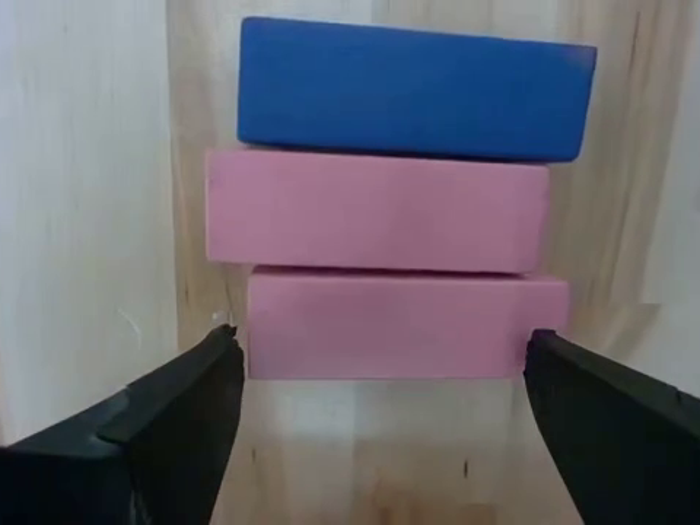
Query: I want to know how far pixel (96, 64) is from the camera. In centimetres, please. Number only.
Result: 10.3
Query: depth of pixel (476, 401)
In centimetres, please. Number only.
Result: 12.9
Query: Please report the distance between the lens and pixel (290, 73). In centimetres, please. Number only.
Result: 9.6
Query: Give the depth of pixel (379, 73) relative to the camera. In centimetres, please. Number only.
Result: 9.8
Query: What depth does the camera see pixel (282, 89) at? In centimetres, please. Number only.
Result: 9.6
